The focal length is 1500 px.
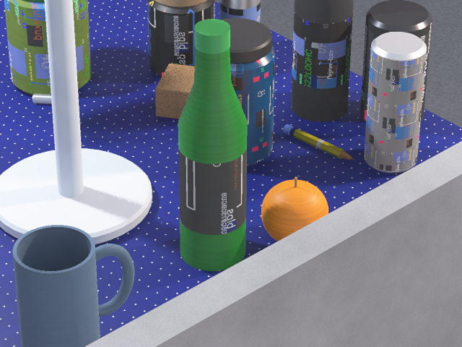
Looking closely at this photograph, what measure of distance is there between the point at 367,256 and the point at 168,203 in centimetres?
73.2

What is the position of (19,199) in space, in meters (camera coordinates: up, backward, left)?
(-0.025, -1.418, 0.200)

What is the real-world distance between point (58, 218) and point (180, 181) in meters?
0.139

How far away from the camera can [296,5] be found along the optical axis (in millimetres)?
1512

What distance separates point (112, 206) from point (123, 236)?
1.30 inches

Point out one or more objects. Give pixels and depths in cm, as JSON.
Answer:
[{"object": "bottle", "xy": [212, 157], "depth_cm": 128.3}, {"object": "can", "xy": [394, 101], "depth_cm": 143.4}]

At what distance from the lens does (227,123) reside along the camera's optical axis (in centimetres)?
127.3

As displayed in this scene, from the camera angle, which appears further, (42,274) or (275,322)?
(42,274)

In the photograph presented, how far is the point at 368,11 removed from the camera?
151.3 cm

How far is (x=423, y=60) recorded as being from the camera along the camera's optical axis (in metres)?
1.423

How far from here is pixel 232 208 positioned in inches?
51.93

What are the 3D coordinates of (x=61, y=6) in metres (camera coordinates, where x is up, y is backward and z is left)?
(0.146, -1.311, 0.148)

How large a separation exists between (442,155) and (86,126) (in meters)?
0.836

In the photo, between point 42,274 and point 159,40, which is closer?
point 42,274

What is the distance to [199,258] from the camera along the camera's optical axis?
1.345 m

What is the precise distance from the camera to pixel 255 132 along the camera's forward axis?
4.813 feet

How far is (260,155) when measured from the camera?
1486 millimetres
